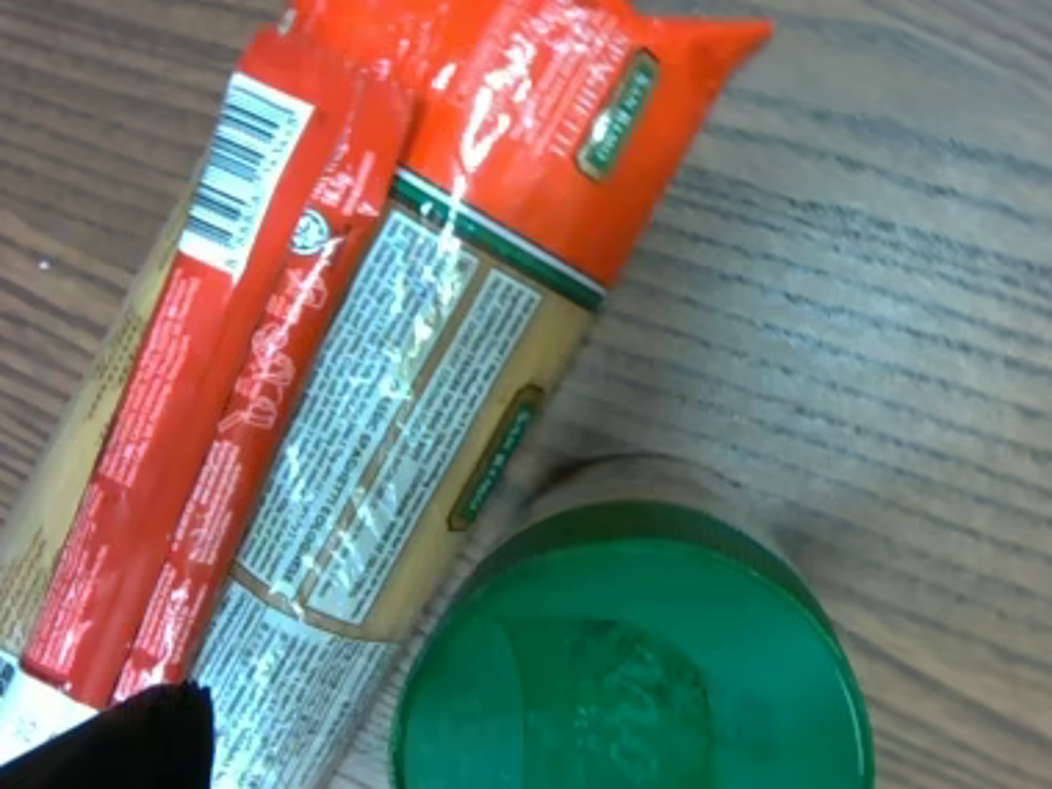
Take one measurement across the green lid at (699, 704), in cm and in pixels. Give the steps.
True span ≈ 5.9 cm
Endpoints: (402, 704), (862, 704)
Span in the image = 862 - 402 = 460 px
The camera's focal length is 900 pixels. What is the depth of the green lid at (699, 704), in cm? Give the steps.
Depth = focal length · true span / span in the image = 900 · 5.9 / 460 = 11.5 cm
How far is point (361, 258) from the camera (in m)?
0.161
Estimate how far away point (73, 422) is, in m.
0.176
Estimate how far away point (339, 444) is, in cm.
16.7
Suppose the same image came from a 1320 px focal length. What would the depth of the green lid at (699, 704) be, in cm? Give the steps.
Depth = focal length · true span / span in the image = 1320 · 5.9 / 460 = 16.9 cm
